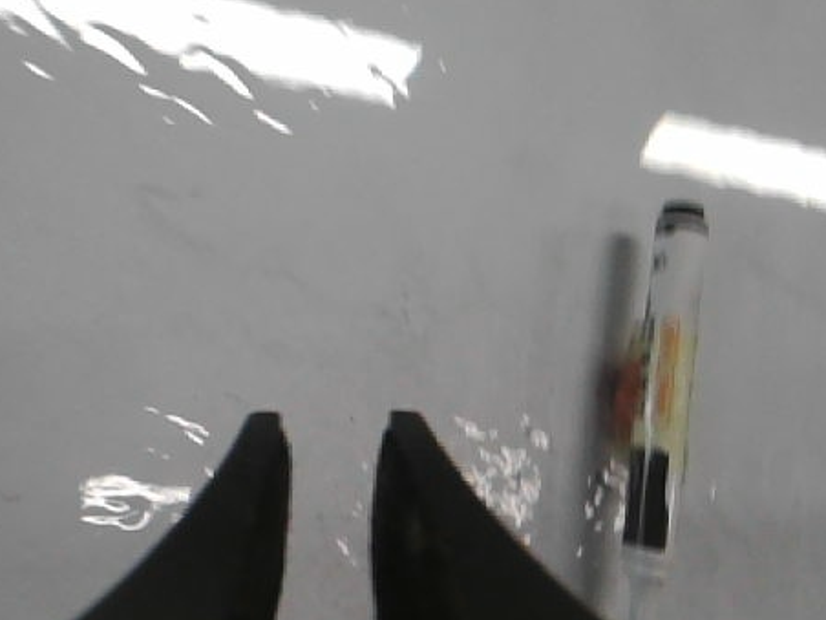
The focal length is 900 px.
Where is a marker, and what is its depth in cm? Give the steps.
Pixel: (680, 229)
Edge pixels: (633, 424), (686, 429)
Size in the image = √((686 - 633)² + (429 - 424)²) = 53 px
Actual size ≈ 1.6 cm
Depth = focal length × actual size / size in the image = 900 × 1.6 / 53 = 27.2 cm
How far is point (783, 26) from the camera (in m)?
0.37
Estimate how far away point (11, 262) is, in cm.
20.0
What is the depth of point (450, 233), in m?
0.27
